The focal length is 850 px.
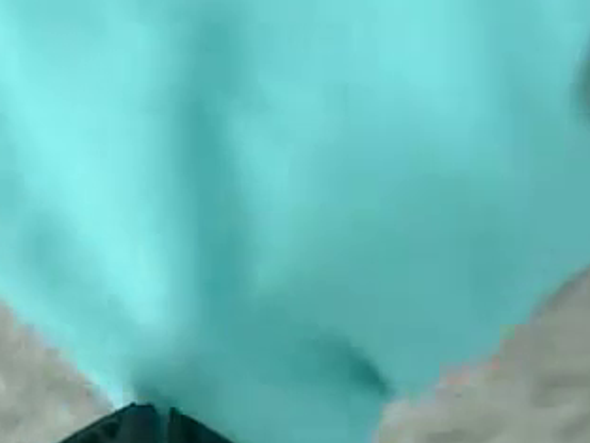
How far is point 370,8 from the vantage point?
130mm

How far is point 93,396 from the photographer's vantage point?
176mm

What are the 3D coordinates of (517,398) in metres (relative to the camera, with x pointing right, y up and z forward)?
(0.044, -0.036, 0.173)

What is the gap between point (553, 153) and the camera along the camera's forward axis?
0.14 meters

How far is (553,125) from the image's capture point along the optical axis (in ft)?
0.46

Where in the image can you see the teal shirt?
(163, 87)

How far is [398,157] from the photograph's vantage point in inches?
5.46

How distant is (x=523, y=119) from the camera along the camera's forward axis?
0.14m

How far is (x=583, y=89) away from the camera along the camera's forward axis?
13.7 cm

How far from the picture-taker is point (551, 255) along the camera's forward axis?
15.2 centimetres

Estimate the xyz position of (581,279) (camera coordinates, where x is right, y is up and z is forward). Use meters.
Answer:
(0.051, -0.011, 0.158)
